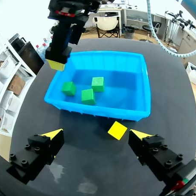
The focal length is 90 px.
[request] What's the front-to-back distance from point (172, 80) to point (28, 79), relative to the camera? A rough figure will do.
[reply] 98 cm.
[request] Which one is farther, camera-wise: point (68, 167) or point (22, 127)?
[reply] Point (22, 127).
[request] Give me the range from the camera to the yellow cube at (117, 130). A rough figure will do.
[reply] 17 cm.
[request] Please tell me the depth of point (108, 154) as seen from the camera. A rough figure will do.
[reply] 18 cm.
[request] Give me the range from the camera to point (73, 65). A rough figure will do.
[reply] 28 cm.
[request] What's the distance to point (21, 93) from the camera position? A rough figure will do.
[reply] 110 cm.
